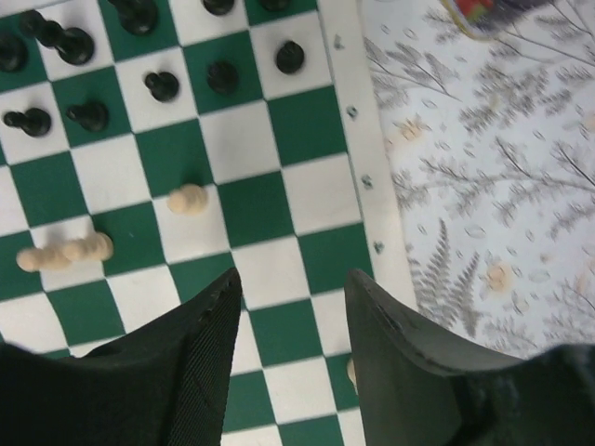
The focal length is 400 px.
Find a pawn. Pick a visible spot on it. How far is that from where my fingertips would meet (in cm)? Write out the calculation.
Where the fingertips would meet: at (293, 277), depth ≈ 14.9 cm
Pawn: at (33, 121), depth ≈ 20.8 cm
Ahead = object depth − fingertip depth = 20.8 − 14.9 = 5.9 cm
Right of the fingertips ≈ -13.6 cm
Down from the fingertips ≈ -7.4 cm
Total distance = √(ahead² + right² + down²) = √(5.9² + (-13.6)² + (-7.4)²) = 16.6 cm
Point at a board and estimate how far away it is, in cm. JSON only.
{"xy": [276, 143], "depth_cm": 21.5}
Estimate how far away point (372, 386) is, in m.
0.097
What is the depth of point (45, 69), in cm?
21.3
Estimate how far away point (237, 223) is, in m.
0.222
